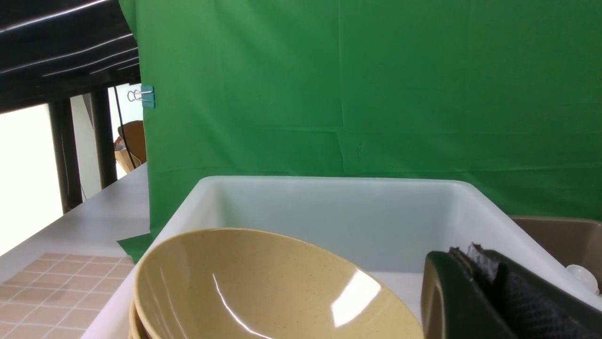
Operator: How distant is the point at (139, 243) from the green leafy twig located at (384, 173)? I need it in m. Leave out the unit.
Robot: Not visible.
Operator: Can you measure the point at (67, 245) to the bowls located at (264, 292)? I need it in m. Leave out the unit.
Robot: 0.525
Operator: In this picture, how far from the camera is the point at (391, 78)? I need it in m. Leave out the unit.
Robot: 0.629
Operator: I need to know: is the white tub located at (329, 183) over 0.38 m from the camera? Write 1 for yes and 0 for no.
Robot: 1
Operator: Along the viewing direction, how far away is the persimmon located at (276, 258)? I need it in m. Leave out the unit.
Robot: No persimmon visible.
